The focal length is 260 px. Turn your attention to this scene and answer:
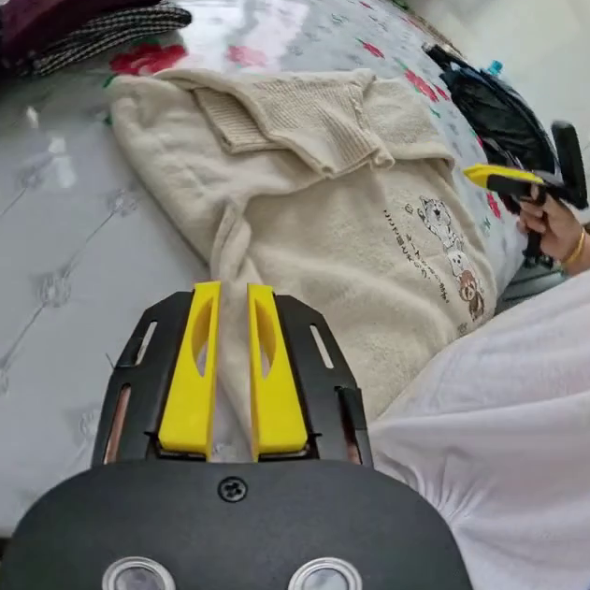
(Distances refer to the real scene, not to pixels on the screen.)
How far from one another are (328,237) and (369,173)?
139 mm

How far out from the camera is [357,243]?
1.021 feet

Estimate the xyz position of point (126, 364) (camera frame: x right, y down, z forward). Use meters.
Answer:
(-0.052, 0.023, 0.070)

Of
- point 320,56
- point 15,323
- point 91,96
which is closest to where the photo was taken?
point 15,323

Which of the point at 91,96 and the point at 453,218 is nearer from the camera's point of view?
the point at 91,96

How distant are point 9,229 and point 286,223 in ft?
0.98

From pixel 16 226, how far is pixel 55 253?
63 millimetres

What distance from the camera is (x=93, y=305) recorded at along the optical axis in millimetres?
188

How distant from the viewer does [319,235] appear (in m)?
0.29

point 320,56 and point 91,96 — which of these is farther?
point 320,56

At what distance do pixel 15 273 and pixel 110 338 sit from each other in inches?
4.84

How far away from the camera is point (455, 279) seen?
0.38 m

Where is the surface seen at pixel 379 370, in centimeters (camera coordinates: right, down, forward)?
(10.0, 8.7, 29.7)

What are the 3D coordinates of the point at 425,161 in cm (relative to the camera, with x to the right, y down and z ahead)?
(24.9, -23.6, 42.1)

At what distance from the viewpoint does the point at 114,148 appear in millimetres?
216

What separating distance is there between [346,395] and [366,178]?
1.110ft

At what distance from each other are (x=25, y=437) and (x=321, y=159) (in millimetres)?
433

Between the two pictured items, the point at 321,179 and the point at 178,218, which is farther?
the point at 321,179

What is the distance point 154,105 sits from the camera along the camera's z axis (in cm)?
21.8

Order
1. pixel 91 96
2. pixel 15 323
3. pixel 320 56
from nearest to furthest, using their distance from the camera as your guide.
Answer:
pixel 15 323 → pixel 91 96 → pixel 320 56

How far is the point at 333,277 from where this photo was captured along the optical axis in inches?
11.03

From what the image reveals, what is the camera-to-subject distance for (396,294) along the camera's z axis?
0.32 m

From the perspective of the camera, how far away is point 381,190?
0.35m
